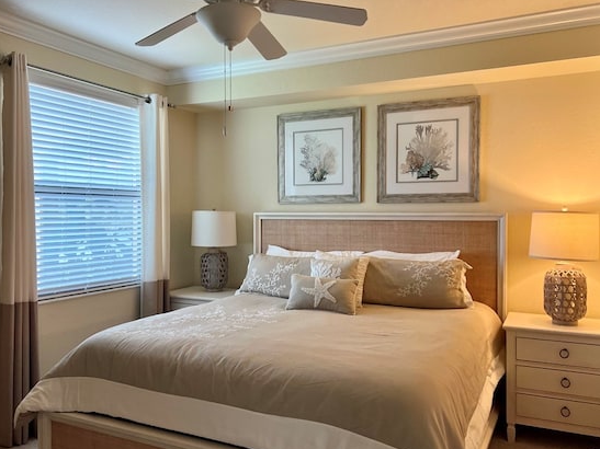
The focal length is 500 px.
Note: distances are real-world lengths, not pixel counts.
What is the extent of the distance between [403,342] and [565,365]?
1.27m

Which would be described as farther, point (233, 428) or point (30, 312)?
point (30, 312)

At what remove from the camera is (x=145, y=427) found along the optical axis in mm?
2261

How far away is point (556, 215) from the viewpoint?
311 cm

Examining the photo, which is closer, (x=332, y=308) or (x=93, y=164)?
(x=332, y=308)

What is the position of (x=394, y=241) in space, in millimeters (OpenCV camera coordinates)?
(734, 133, 3881)

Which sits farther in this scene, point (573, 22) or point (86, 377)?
point (573, 22)

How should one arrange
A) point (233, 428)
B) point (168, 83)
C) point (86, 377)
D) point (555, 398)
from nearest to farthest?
1. point (233, 428)
2. point (86, 377)
3. point (555, 398)
4. point (168, 83)

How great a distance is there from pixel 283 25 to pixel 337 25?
348 millimetres

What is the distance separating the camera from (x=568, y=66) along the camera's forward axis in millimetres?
3218

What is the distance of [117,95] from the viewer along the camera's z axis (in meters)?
3.89

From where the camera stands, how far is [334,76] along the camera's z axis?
12.3 ft

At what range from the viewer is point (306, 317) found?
2.95 m

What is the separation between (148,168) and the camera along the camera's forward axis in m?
4.12

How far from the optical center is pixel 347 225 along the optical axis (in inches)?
160

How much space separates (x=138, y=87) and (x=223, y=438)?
3.10m

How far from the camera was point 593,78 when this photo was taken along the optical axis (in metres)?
3.34

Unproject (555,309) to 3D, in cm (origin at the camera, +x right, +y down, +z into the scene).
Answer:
(160, 53, 314)

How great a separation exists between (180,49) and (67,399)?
2551mm

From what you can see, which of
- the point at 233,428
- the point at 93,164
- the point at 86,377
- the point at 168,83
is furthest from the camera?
the point at 168,83

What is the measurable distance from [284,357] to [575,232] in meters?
2.05

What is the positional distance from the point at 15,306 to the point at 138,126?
5.82 ft

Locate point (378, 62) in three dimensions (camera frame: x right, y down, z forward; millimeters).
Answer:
(568, -1166, 3592)
